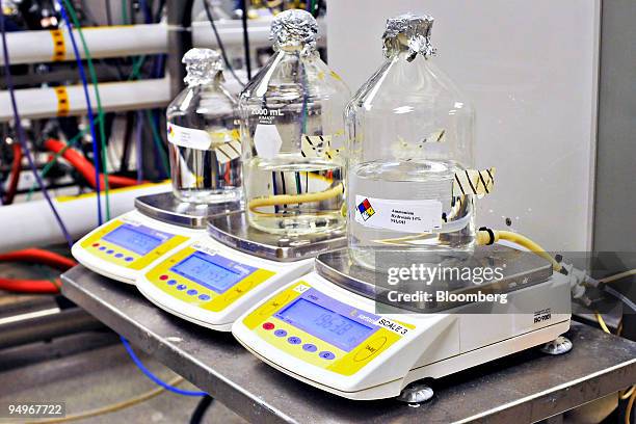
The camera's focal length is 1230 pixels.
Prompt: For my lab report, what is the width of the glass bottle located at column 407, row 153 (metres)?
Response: That'd be about 0.134 m.

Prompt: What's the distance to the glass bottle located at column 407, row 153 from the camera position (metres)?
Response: Roughly 1.357 m from the viewpoint.

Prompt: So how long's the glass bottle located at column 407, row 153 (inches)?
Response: It comes to about 10.0 in.

